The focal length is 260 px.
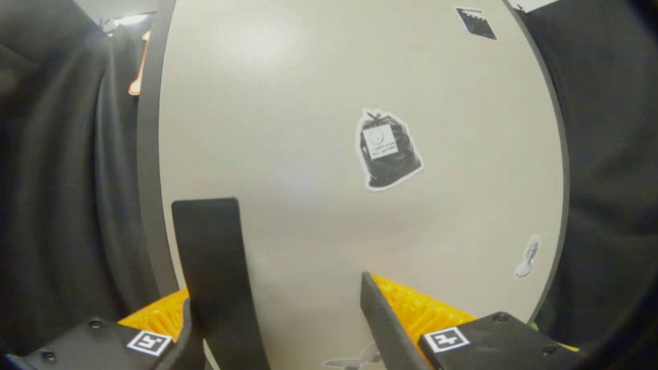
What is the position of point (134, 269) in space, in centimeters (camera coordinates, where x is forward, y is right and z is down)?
(50.9, -48.8, 26.0)

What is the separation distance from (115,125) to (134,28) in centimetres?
45.6

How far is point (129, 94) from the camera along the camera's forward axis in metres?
0.552

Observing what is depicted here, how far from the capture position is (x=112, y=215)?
0.506 metres

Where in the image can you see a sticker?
(388, 149)

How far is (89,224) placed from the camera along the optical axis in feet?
1.549

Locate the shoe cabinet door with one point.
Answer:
(343, 113)

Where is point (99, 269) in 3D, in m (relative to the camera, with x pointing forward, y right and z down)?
(0.466, -0.599, 0.277)

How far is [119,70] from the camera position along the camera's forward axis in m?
0.544

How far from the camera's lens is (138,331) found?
0.216ft

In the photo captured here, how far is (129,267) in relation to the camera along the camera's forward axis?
0.505 m

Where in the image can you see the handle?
[221, 289]

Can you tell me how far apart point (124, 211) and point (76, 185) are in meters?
0.181

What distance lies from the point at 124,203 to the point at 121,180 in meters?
0.068

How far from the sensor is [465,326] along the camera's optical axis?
77 mm

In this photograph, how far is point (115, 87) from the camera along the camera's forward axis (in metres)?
0.534
